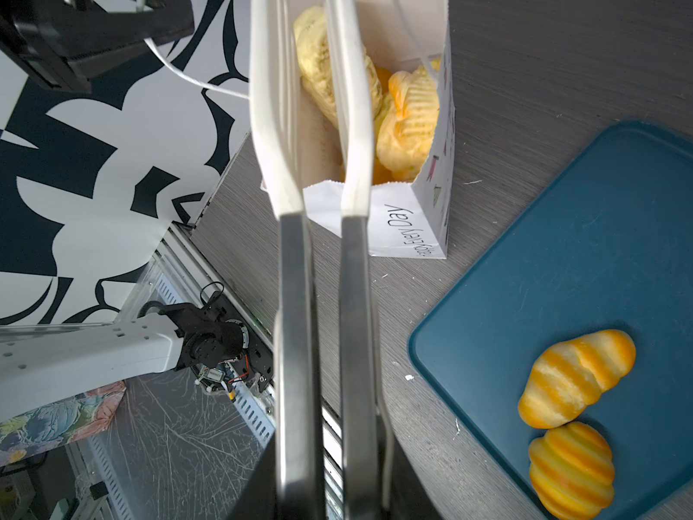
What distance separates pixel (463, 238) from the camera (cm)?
41cm.
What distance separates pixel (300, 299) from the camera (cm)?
7cm.
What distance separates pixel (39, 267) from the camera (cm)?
51cm.
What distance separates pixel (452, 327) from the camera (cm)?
39cm.
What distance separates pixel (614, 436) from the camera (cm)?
32cm.
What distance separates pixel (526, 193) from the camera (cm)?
39cm.
